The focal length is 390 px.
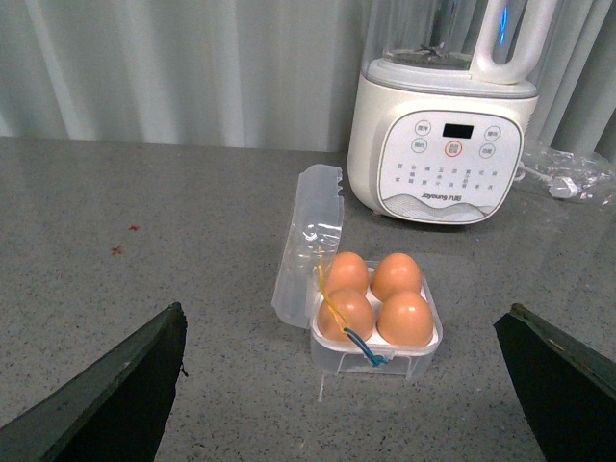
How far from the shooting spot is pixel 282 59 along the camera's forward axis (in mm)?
625

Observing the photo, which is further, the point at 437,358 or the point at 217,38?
the point at 217,38

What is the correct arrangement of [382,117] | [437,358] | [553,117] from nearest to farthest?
[437,358], [382,117], [553,117]

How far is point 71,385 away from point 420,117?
15.69 inches

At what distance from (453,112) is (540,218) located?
0.840 ft

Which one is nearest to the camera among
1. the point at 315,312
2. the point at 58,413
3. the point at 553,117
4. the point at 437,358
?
the point at 58,413

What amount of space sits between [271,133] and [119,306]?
0.43 meters

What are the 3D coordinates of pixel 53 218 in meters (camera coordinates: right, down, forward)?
(-0.320, -0.022, 0.479)

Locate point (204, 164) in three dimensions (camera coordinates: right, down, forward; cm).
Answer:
(-17.8, -12.5, 66.1)

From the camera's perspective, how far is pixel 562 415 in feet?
0.26

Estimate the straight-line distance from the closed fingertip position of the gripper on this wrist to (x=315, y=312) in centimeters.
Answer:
18.5

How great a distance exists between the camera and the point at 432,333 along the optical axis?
0.922 feet

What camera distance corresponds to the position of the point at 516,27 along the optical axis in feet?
1.31

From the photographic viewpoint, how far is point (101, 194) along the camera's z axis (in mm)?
537

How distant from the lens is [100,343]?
1.019 feet

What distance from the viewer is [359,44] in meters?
0.60

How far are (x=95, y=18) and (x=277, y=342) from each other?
0.60m

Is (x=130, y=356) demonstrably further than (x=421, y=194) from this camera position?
No

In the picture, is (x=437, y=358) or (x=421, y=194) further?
(x=421, y=194)

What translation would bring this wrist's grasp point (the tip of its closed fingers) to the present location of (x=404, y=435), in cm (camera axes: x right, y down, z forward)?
(5.6, 11.2, 15.3)

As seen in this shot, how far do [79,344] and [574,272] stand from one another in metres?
0.51

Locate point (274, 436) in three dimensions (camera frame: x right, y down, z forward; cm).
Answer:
(-2.2, 13.1, 25.0)

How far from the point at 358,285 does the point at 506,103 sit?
25.8 centimetres

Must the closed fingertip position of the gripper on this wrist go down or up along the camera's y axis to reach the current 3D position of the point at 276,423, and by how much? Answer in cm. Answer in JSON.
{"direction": "down", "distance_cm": 10.5}

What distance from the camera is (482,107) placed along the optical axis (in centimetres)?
39.4

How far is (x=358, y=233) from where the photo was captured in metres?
0.48

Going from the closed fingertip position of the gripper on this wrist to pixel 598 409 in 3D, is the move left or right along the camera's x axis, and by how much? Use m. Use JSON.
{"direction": "right", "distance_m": 0.045}
